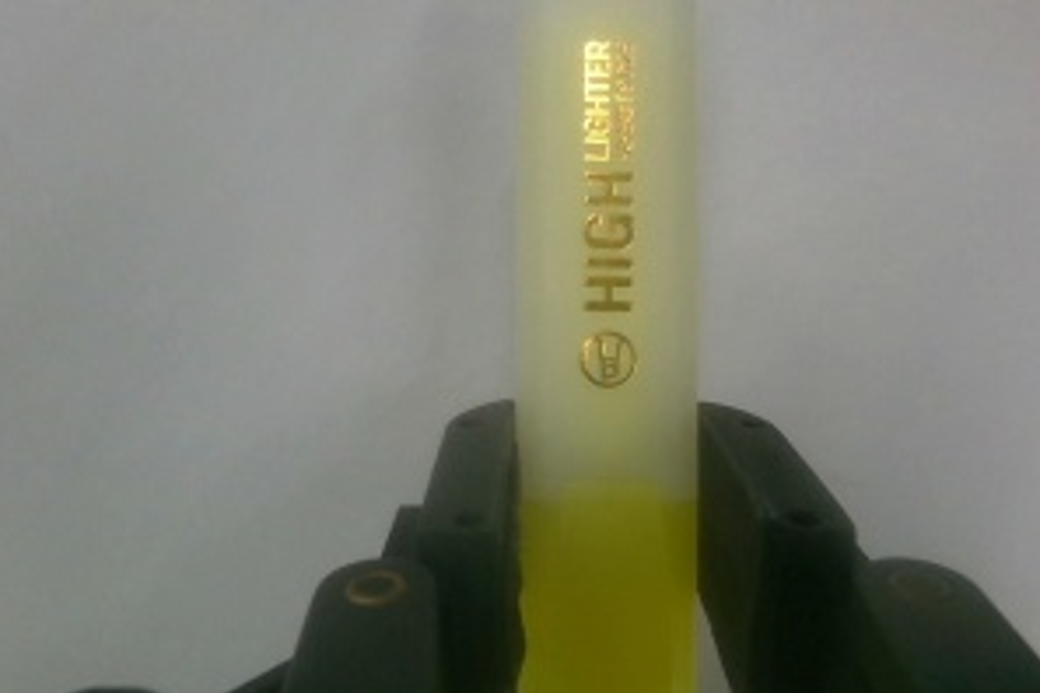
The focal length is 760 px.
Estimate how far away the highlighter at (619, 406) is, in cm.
8.9
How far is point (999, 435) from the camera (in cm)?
13.8
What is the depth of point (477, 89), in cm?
14.2
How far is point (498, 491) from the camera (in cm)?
8.0
